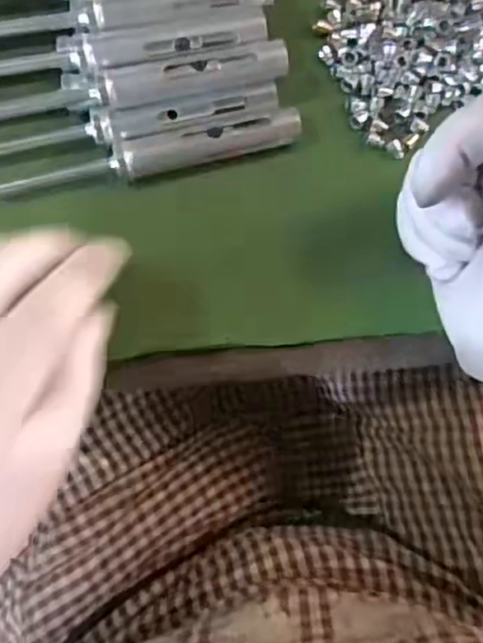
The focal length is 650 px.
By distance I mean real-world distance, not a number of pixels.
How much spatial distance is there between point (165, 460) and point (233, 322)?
6.46 inches

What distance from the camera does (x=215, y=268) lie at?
313 millimetres

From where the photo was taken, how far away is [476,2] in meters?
0.30

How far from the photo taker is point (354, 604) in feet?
0.96

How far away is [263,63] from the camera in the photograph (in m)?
0.29

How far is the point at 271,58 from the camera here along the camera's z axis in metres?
0.29

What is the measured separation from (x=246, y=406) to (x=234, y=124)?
0.769 ft

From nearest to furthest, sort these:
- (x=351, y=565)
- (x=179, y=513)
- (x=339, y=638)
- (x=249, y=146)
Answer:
(x=339, y=638)
(x=249, y=146)
(x=351, y=565)
(x=179, y=513)

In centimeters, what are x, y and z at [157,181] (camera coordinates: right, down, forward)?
(-4.0, -6.9, 31.1)

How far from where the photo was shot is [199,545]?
42.9 cm

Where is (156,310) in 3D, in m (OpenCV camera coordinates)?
(-0.039, -0.007, 0.308)

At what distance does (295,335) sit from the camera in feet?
1.04

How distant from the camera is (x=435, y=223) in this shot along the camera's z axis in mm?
259

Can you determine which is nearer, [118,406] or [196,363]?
[196,363]

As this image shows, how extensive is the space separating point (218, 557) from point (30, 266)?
0.749 ft

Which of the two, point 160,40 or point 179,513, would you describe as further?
point 179,513

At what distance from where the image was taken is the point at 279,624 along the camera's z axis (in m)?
0.29

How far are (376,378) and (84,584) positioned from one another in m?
0.21

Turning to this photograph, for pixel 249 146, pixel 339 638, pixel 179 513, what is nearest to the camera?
pixel 339 638

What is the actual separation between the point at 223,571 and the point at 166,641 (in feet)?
0.31

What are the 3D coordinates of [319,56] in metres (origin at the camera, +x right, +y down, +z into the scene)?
(0.040, -0.137, 0.316)

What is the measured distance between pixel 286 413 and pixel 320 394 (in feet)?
0.09
